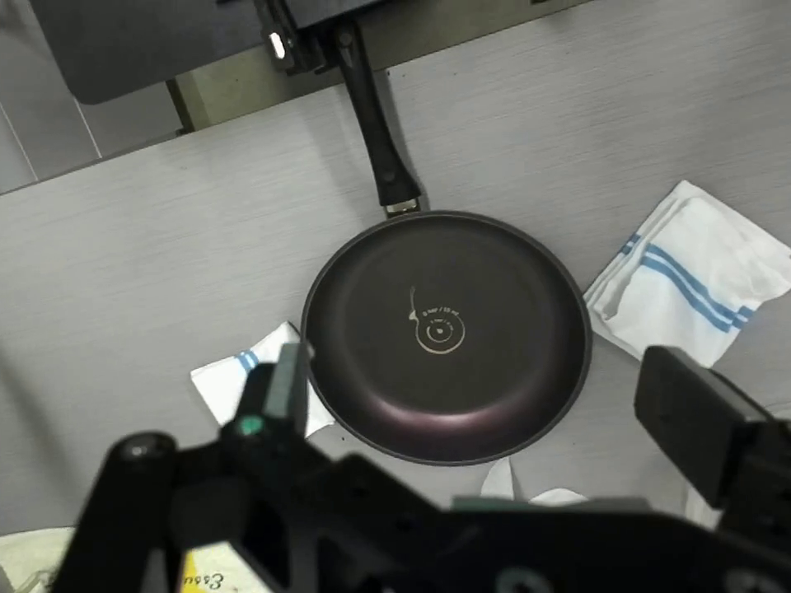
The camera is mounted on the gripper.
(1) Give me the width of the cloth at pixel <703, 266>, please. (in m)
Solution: About 0.180 metres.
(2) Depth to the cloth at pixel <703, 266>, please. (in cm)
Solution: I'd say 62.8 centimetres.
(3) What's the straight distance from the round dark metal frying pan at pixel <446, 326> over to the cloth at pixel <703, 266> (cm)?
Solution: My estimate is 27.7 centimetres.
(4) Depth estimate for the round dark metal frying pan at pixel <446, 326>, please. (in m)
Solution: It's roughly 0.717 metres from the lens.
